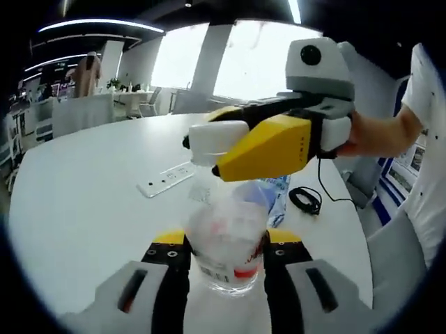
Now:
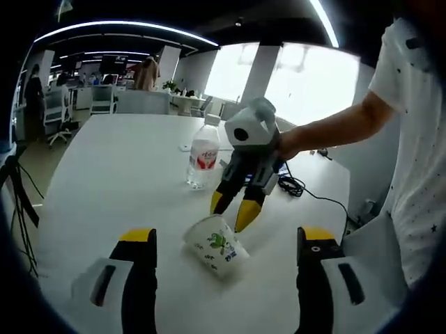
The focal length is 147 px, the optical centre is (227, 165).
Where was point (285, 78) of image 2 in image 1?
[239, 57]
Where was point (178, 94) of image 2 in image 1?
[124, 91]
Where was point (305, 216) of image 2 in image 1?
[336, 239]
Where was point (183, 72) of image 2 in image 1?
[127, 66]
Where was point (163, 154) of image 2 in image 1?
[122, 219]
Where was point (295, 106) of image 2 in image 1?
[252, 85]
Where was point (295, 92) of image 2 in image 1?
[251, 71]
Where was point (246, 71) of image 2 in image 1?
[195, 55]
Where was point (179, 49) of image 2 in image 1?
[122, 42]
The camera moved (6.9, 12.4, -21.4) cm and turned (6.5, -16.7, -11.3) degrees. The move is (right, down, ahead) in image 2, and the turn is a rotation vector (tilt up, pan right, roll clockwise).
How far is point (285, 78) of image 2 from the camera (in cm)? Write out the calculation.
Same point in image 1: (239, 57)
Lens distortion: too large to triangulate
Estimated depth: about 243.6 cm
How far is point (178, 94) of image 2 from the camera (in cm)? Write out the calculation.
Same point in image 1: (124, 91)
Lens distortion: too large to triangulate
Estimated depth: about 313.4 cm
